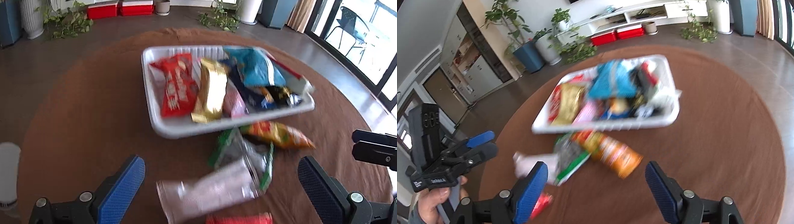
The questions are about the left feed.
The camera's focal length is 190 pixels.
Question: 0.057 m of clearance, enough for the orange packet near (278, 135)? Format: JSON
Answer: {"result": true}

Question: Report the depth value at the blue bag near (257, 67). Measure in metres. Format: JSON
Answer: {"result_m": 0.282}

